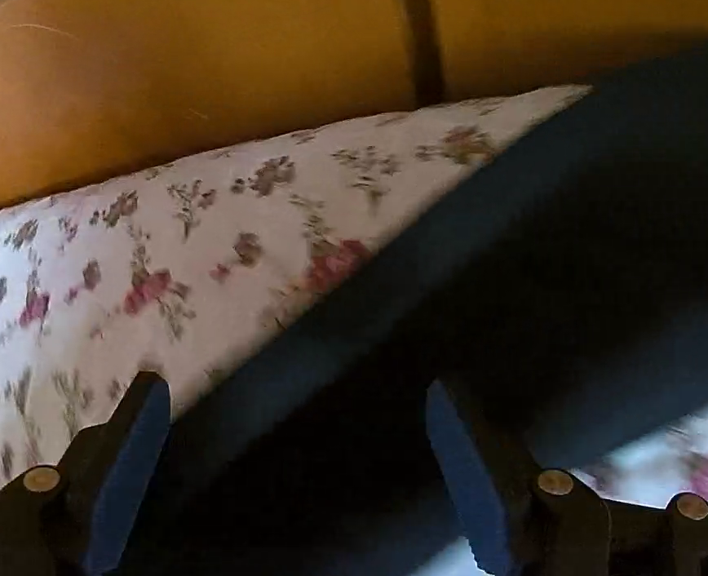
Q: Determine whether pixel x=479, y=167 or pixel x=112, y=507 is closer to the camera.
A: pixel x=112, y=507
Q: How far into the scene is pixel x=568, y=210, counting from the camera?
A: ~17 centimeters
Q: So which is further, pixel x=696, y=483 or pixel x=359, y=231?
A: pixel x=359, y=231
